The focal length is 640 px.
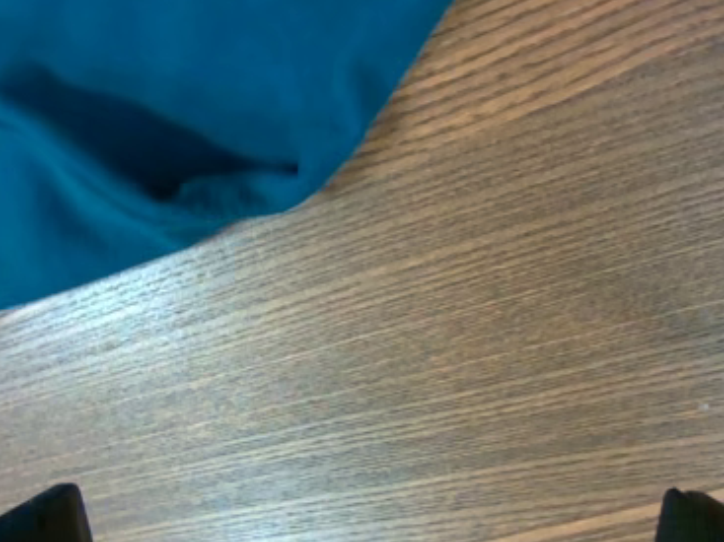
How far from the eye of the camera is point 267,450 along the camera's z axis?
8.32 inches

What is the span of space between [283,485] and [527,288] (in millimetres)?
104

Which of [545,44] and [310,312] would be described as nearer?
[545,44]

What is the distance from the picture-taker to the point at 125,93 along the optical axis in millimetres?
197

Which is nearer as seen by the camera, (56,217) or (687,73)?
(687,73)

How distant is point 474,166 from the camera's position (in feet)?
0.585

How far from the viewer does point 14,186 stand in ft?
0.692

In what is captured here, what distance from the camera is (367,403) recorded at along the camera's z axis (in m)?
0.200

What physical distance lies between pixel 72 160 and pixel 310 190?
7.6 cm

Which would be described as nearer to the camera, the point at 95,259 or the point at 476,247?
the point at 476,247

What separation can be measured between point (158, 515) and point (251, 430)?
2.01 inches

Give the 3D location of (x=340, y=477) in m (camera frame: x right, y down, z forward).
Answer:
(-0.007, 0.068, 0.207)

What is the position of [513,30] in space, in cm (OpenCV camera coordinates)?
(4.0, -6.4, 16.9)

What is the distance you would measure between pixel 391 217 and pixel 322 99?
0.039 metres

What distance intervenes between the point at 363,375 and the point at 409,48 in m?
0.097

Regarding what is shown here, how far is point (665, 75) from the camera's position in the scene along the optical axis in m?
0.163

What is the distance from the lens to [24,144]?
206 mm

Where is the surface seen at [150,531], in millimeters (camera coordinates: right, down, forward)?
(-75, 93, 229)

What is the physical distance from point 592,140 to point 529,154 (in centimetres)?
1.7

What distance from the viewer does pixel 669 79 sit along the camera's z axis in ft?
0.534

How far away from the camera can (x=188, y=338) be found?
20.9 cm
